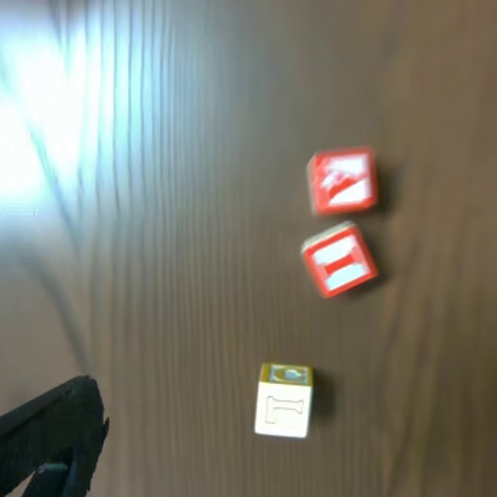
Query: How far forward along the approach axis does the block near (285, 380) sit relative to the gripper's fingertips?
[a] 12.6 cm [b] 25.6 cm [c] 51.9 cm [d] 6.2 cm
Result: a
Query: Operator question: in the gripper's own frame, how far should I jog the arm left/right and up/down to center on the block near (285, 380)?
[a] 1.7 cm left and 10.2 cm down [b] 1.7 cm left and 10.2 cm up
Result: a
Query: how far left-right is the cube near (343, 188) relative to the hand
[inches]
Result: 0.6 in right
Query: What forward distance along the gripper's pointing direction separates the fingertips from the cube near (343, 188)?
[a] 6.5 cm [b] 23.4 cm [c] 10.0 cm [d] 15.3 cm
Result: d
